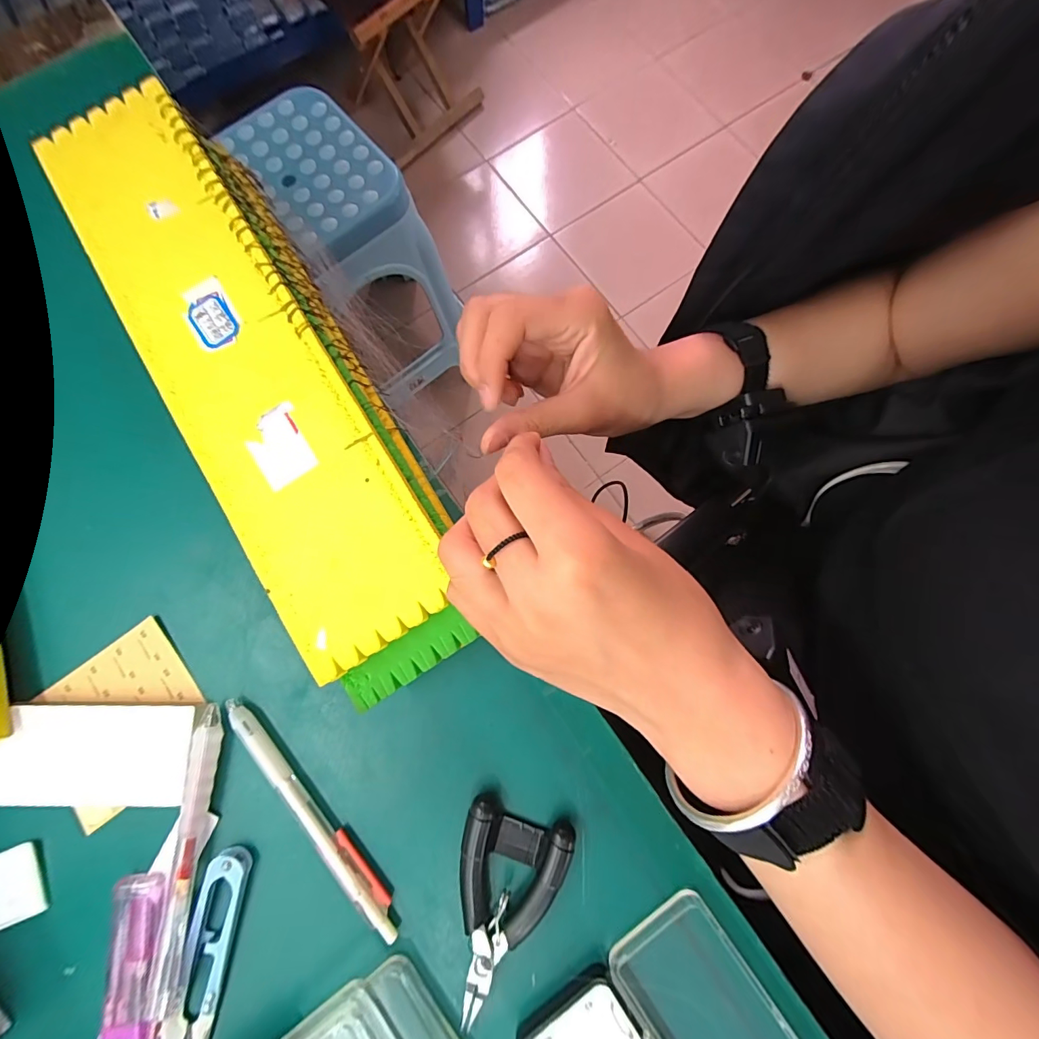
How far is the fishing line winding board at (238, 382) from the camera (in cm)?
22.7
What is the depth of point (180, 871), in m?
0.216
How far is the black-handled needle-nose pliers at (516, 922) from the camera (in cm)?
21.6
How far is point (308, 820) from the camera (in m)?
0.222
